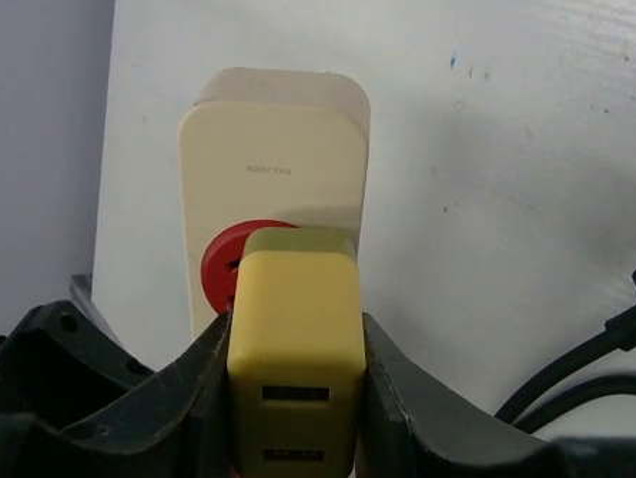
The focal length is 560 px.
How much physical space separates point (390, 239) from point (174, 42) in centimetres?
24.4

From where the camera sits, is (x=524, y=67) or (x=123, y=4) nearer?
(x=524, y=67)

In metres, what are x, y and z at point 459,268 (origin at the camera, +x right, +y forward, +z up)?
(0.063, 0.250, -0.013)

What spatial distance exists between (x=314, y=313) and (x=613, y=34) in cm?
15.5

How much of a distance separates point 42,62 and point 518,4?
1.424 ft

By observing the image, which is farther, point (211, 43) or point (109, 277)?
point (109, 277)

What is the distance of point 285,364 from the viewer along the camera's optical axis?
10.5cm

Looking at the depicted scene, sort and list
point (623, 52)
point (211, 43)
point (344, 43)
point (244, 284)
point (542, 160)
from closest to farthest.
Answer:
point (244, 284), point (623, 52), point (542, 160), point (344, 43), point (211, 43)

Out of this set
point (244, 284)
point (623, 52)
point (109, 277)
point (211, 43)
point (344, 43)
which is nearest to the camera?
point (244, 284)

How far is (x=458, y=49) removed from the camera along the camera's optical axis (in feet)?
0.79

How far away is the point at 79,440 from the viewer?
0.07 metres

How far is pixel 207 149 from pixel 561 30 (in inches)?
5.81

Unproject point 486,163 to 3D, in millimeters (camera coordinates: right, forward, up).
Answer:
(70, 235, 31)

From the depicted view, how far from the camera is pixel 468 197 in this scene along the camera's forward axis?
9.57 inches

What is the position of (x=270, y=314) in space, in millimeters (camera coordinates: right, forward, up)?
(-10, 114, -15)

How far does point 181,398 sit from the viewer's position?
0.09m

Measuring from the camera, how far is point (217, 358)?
10.6cm

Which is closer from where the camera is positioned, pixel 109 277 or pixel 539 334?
pixel 539 334

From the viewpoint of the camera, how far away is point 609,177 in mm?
200

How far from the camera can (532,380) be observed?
0.21 meters

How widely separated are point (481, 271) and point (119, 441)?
0.20 m

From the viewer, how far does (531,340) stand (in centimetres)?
22.8

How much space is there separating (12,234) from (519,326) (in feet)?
1.67
